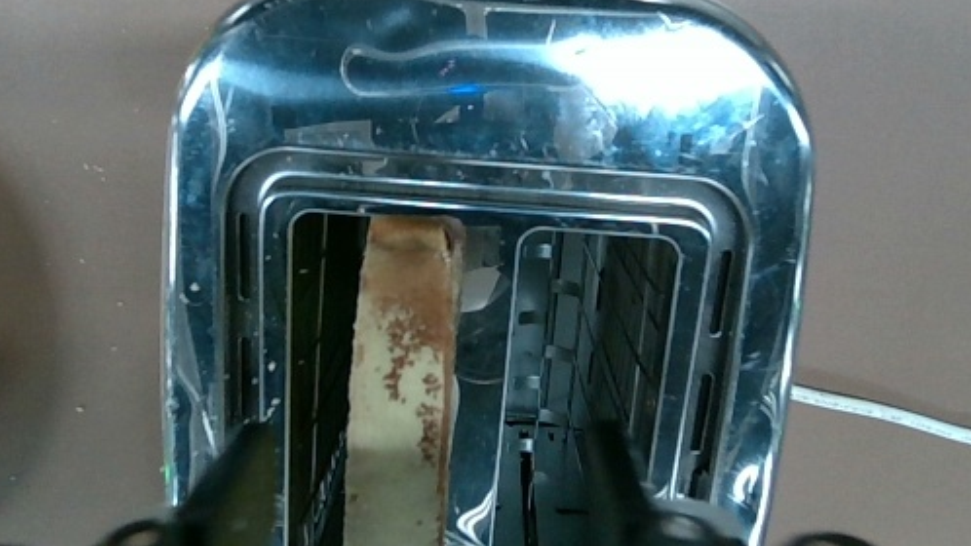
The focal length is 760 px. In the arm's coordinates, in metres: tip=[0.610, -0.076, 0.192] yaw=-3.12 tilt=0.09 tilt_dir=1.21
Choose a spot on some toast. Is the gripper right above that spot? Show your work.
Toast: pixel (398, 390)
Spot straight below the gripper: (430, 451)
Offset right in the picture ≈ -0.003 m
Offset up in the picture ≈ 0.025 m
Picture right, in the arm's axes = (cos(yaw), sin(yaw)) = (cos(-3.12), sin(-3.12)) = (-1.000, -0.022)
Picture up, in the arm's axes = (-sin(yaw), cos(yaw)) = (0.022, -1.000)
Move = offset right × picture right + offset up × picture up = -0.003 × (-1.000, -0.022) + 0.025 × (0.022, -1.000) = (0.004, -0.025) m
Goal = tip + move = (0.610, -0.076) + (0.004, -0.025) = (0.614, -0.101) m
Length of the move = √(0.004² + (-0.025)²) = 0.025 m
Lined up (within 0.02 m)? 0.025 ≥ 0.02, so no
